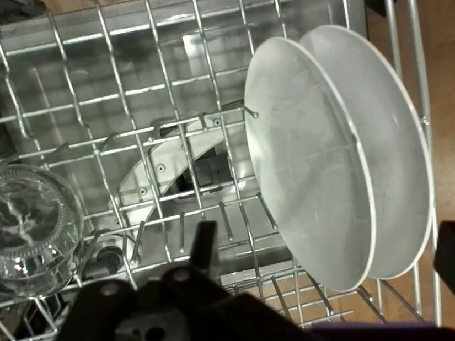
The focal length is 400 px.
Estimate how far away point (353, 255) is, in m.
0.26
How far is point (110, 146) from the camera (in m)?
0.39
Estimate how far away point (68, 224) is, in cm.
26.5
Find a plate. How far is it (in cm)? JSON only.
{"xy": [309, 163], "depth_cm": 30.5}
